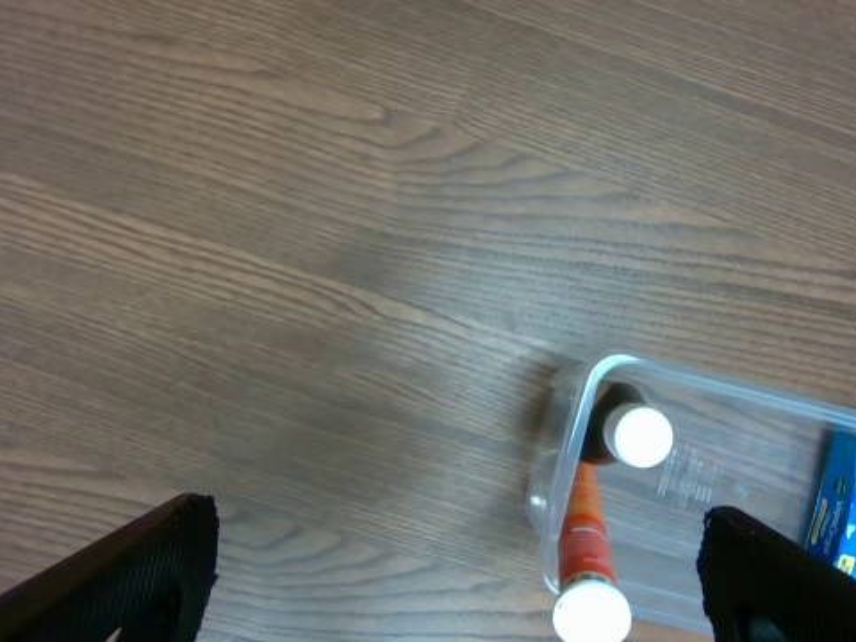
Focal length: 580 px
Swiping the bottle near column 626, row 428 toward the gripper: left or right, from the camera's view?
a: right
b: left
b: left
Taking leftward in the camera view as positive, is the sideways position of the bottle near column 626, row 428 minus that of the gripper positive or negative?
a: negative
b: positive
a: negative
